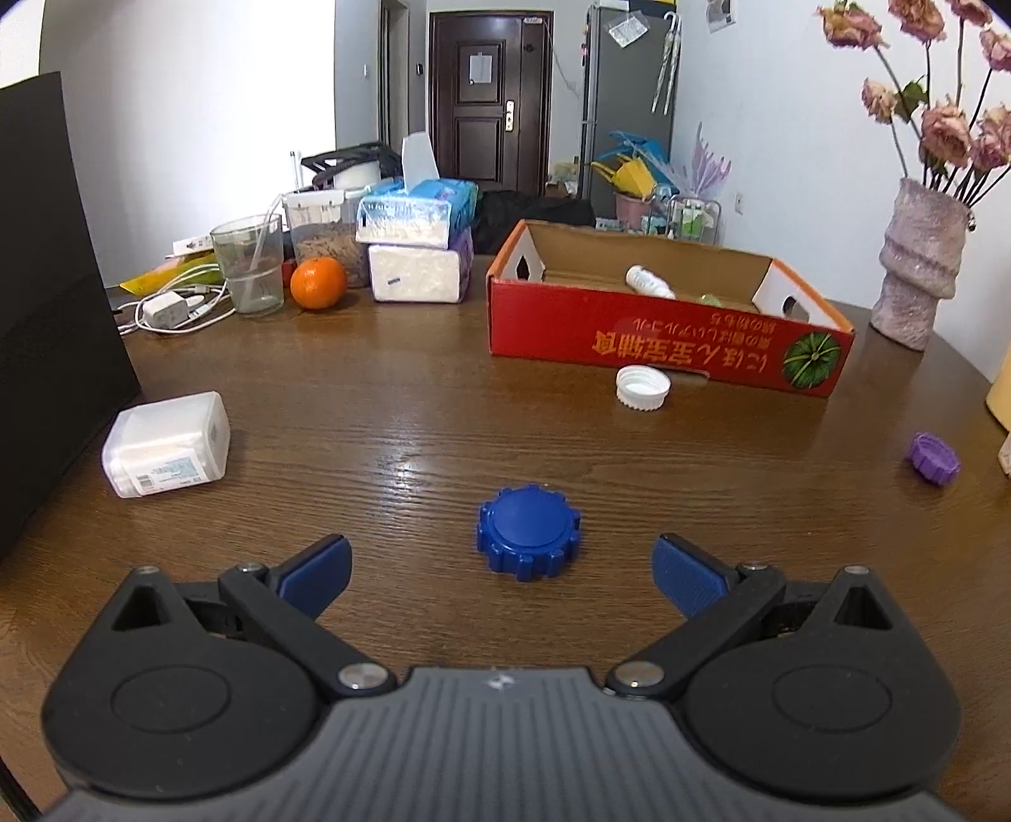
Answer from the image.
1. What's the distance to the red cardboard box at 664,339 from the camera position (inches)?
14 in
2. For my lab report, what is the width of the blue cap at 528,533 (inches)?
2 in
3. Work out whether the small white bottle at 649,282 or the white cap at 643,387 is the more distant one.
the small white bottle
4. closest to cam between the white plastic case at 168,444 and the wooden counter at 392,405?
the white plastic case
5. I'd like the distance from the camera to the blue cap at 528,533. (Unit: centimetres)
23 cm
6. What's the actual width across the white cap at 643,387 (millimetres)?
40 mm
